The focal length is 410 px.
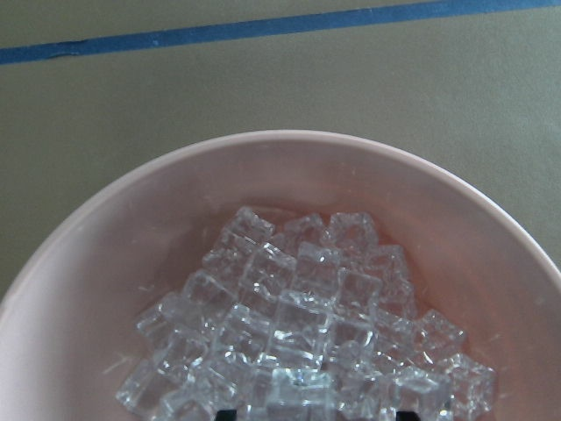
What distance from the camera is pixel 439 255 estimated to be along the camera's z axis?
0.556 ft

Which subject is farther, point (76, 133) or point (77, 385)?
point (76, 133)

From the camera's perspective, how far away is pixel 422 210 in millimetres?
152

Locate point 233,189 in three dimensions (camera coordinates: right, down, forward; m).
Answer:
(-0.019, -0.008, 0.164)

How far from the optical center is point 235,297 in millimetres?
181

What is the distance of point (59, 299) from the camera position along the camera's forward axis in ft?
0.473

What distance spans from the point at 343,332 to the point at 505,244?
2.96 inches

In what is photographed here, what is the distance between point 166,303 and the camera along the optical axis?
0.187 m

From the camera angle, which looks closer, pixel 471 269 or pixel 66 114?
pixel 471 269

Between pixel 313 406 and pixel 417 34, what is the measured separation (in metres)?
0.210

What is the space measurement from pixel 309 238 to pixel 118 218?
8.4 cm

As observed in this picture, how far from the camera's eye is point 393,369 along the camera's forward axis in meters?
0.174

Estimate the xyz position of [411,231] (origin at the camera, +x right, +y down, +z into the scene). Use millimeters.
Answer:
(55, 9, 170)

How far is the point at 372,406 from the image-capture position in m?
0.166

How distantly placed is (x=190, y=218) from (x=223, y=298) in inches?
1.56

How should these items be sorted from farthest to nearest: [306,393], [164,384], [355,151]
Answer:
[164,384]
[306,393]
[355,151]

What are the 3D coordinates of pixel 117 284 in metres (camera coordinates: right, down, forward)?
(-0.068, 0.031, 0.169)

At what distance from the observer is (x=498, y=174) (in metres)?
0.231

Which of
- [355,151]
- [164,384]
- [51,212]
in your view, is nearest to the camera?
[355,151]

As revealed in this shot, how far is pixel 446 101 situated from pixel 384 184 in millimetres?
118

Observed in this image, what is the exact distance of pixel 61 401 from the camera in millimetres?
161

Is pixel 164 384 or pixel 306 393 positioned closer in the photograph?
pixel 306 393
